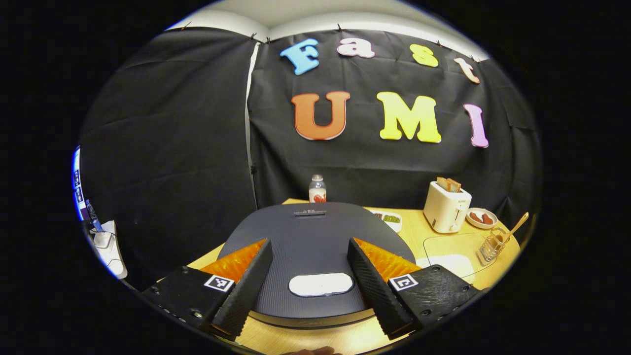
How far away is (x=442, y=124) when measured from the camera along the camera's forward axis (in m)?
0.55

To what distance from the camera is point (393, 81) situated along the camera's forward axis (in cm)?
58.1

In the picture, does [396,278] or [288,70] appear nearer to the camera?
[396,278]

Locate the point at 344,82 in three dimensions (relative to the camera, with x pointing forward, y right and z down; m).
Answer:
(0.658, 0.153, -0.568)

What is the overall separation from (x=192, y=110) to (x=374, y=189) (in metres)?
1.02

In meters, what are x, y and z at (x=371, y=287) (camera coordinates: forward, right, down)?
(0.079, 0.039, 0.085)

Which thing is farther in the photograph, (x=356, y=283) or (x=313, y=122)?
(x=313, y=122)

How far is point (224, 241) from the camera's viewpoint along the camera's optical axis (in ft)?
2.55

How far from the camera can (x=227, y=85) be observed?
2.103ft

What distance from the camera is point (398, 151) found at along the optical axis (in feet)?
2.19

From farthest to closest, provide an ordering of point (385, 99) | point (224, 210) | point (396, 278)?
point (224, 210)
point (385, 99)
point (396, 278)

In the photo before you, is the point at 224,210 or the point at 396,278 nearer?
the point at 396,278

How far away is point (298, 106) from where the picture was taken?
2.438 feet

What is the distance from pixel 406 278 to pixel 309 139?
769mm

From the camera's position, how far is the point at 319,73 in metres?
0.68

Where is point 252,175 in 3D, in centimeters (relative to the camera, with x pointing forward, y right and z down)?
(91.1, -38.3, -2.6)

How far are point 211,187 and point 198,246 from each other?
401 mm

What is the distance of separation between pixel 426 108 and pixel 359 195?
63.1 cm

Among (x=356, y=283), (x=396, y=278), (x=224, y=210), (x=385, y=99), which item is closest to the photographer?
(x=396, y=278)

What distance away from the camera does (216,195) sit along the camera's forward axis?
2.411ft

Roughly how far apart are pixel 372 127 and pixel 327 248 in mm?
683

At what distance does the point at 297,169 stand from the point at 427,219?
26.44 inches

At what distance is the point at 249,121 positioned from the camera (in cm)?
82.6
